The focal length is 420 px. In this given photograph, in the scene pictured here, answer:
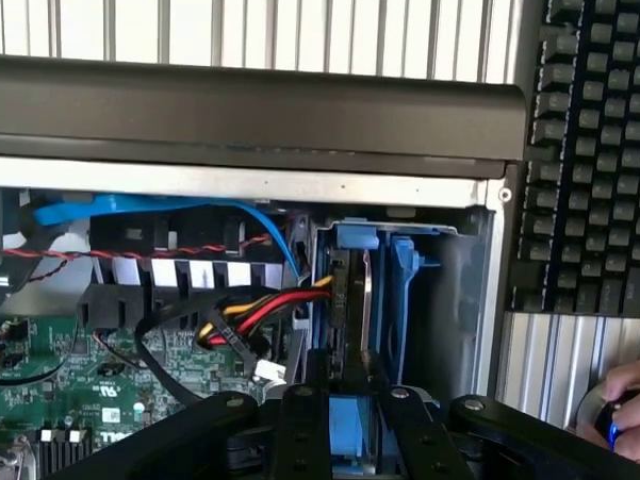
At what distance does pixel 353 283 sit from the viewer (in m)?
0.181

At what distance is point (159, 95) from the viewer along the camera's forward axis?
150 millimetres

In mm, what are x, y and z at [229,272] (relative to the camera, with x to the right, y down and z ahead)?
(-50, 18, 229)

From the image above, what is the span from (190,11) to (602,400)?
460 mm

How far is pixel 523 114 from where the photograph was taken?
159mm

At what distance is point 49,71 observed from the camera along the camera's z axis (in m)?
0.150

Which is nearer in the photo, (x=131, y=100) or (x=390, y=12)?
(x=131, y=100)

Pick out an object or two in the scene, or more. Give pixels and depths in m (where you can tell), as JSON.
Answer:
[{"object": "blue carrier", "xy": [354, 240], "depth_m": 0.169}, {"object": "disk", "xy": [367, 297], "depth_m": 0.183}, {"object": "keyboard", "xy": [600, 147], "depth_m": 0.305}, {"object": "blue data cable", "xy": [128, 203]}]

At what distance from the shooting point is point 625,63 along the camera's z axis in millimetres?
299

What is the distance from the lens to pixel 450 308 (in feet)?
0.690

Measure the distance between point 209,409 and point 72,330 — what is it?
0.267 meters

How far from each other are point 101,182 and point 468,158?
136 mm

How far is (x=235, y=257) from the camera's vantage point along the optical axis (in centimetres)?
22.5

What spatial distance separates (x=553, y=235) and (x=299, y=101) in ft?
0.793

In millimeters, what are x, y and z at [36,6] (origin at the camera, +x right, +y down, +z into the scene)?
(-209, -172, 305)

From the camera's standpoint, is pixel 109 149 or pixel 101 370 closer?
pixel 109 149

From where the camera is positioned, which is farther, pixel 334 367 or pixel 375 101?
pixel 334 367

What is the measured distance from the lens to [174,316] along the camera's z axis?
23.6 centimetres
